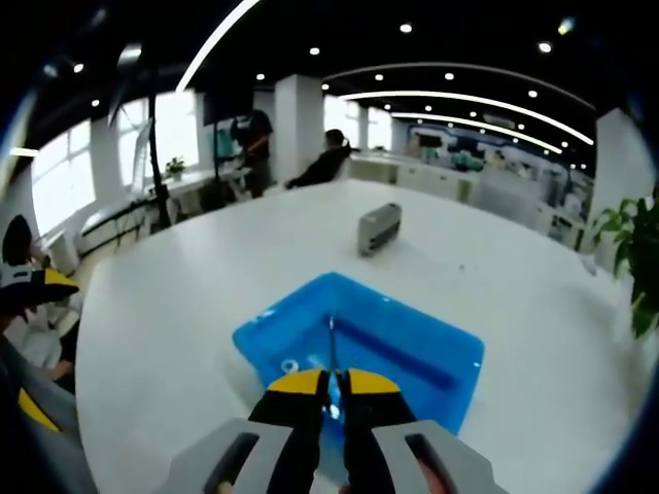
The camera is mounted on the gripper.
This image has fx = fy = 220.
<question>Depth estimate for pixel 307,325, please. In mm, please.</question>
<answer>218 millimetres</answer>
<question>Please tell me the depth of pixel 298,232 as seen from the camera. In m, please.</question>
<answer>0.464 metres</answer>
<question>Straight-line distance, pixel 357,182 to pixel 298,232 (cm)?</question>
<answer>65.9 centimetres</answer>
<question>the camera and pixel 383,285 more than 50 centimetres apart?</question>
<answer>no</answer>
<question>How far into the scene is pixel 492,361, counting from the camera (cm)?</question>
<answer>17.3 centimetres</answer>
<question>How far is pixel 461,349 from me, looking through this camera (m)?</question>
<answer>0.151 metres</answer>
